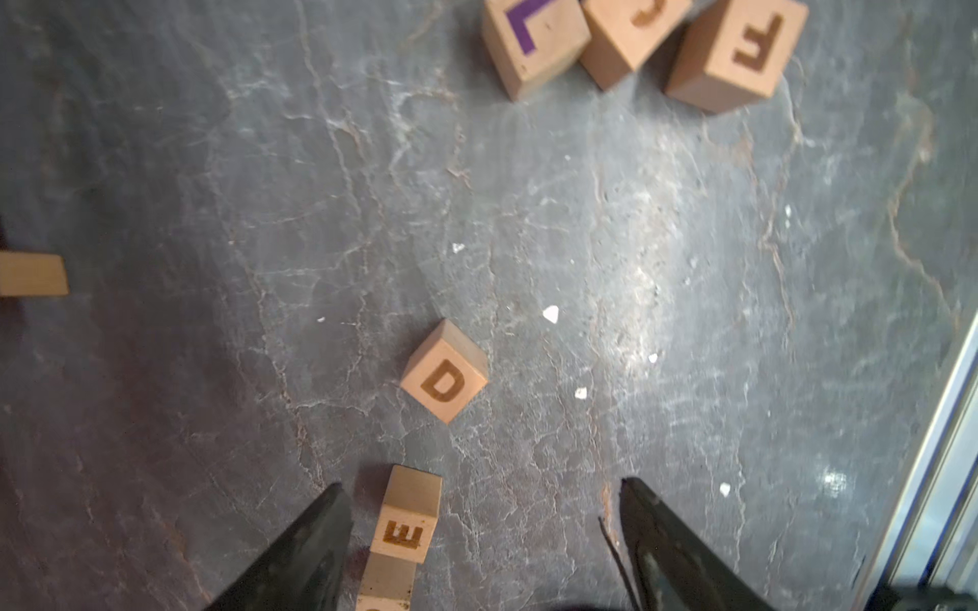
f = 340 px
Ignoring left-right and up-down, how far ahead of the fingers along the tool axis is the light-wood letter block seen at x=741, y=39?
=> 0.09 m
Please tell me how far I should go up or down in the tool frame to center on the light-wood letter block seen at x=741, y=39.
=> up by 0.11 m
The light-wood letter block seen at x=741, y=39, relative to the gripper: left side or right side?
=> right
